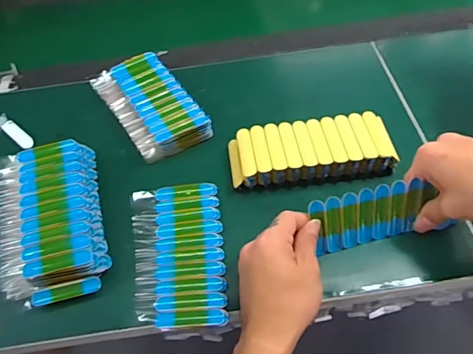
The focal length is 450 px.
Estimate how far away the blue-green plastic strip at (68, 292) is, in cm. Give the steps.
Edges: (25, 303), (101, 284)
Real size ≈ 7.4 cm
Size in pixels = √((101 − 25)² + (303 − 284)²) = 78 px
Depth = focal length × real size ÷ size in pixels = 450 × 7.4 ÷ 78 = 42.7 cm
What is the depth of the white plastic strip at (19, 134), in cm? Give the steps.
Edges: (5, 122), (32, 147)
Real size ≈ 4.5 cm
Size in pixels = √((32 − 5)² + (147 − 122)²) = 37 px
Depth = focal length × real size ÷ size in pixels = 450 × 4.5 ÷ 37 = 54.7 cm
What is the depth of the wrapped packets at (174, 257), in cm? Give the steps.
Edges: (174, 185), (182, 329)
Real size ≈ 14.2 cm
Size in pixels = √((182 − 174)² + (329 − 185)²) = 144 px
Depth = focal length × real size ÷ size in pixels = 450 × 14.2 ÷ 144 = 44.4 cm
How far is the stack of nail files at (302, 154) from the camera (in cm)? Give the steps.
Edges: (228, 158), (392, 141)
Real size ≈ 17.7 cm
Size in pixels = √((392 − 228)² + (158 − 141)²) = 165 px
Depth = focal length × real size ÷ size in pixels = 450 × 17.7 ÷ 165 = 48.3 cm
